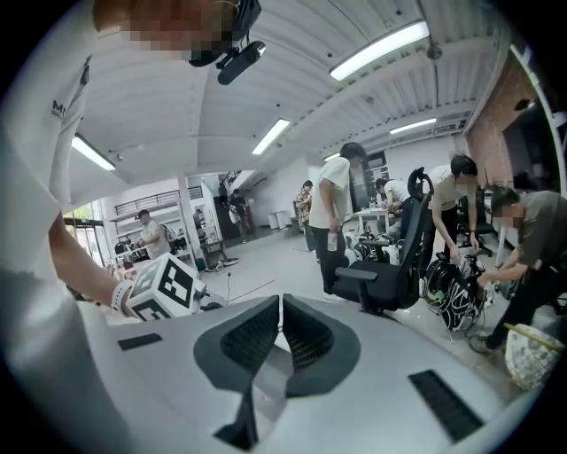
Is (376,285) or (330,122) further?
(330,122)

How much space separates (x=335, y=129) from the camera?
2800mm

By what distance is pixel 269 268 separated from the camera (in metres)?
2.46

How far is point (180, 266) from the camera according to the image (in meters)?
0.16

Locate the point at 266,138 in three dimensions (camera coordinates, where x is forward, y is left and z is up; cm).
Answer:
(214.1, 32.5, 160.0)

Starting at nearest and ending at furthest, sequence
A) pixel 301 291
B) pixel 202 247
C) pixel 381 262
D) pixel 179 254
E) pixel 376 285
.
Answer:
pixel 376 285, pixel 381 262, pixel 301 291, pixel 179 254, pixel 202 247

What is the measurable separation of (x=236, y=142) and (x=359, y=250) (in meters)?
3.15

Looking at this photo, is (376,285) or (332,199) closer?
(376,285)

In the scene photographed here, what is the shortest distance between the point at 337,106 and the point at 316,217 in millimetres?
2172

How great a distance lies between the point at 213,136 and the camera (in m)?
2.02

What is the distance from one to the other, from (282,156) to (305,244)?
2.78 m

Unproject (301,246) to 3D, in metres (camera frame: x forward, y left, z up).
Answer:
(3.421, -0.449, -0.477)

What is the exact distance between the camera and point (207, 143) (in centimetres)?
226.2

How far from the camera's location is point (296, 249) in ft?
10.51

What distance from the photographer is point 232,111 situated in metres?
1.64

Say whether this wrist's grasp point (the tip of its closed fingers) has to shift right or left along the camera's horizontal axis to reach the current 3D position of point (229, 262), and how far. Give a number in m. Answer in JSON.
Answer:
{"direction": "left", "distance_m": 1.336}

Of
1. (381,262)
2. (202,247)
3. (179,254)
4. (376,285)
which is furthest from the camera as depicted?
(202,247)

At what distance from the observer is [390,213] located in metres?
1.91

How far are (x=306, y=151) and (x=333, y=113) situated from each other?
5.769 ft

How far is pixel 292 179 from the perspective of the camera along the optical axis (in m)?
4.47

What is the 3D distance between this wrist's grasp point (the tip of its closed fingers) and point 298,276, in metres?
2.02

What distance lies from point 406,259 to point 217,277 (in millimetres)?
2774

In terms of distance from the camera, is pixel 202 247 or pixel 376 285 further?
pixel 202 247

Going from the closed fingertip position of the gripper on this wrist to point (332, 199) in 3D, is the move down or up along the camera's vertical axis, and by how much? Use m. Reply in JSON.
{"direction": "up", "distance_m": 0.280}

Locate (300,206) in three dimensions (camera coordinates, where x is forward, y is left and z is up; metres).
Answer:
(2.697, -0.337, 0.439)

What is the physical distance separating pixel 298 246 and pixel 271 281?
5.364 ft

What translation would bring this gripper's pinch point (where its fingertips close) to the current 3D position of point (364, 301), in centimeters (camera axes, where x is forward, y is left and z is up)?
(52.6, -46.0, -36.6)
